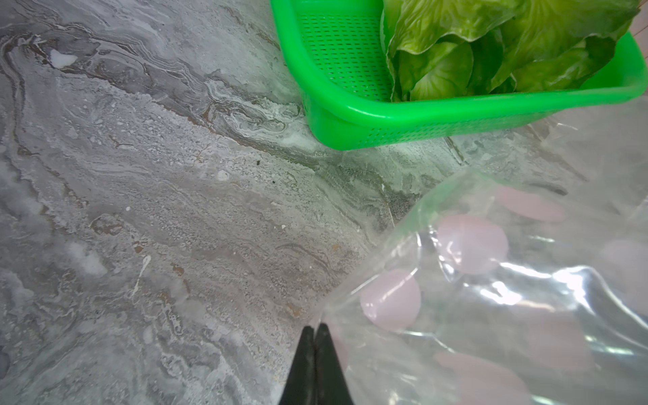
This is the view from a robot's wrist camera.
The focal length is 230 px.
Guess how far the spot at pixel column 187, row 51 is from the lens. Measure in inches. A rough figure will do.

9

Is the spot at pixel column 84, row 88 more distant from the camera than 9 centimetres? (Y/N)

Y

